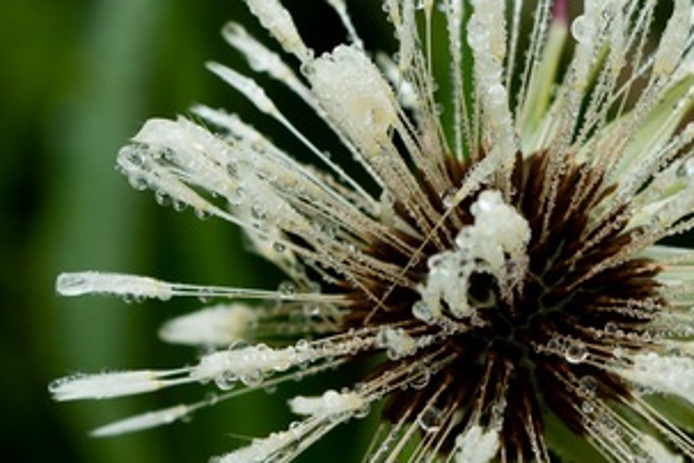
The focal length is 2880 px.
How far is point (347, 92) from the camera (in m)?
0.11
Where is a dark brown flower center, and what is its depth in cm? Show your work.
Location: (523, 319)
Endpoints: (385, 409), (628, 232)
Size in the image = √((628 - 385)² + (409 - 232)²) = 301 px
Real size ≈ 1.2 cm
Depth = focal length × real size / size in the image = 2880 × 1.2 / 301 = 11.5 cm
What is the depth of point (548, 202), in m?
0.12
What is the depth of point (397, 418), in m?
0.12
